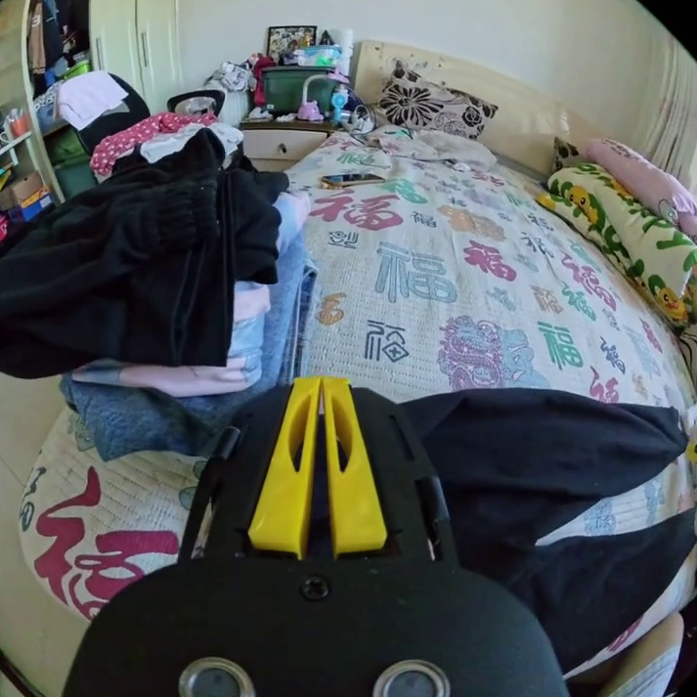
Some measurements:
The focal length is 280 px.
Q: Where along the depth axis is the point at 154,330, counting from the camera?
[A] 4.6 centimetres
[B] 13.6 centimetres
[C] 7.9 centimetres
A: B
Q: Range to the point at 451,370?
[A] 41.7 centimetres
[B] 61.0 centimetres
A: A
Q: Is the point at 568,429 out past 75 centimetres from the camera?
[A] No
[B] Yes
A: A
Q: depth of the point at 175,195
[A] 13.9 centimetres
[B] 24.1 centimetres
A: A
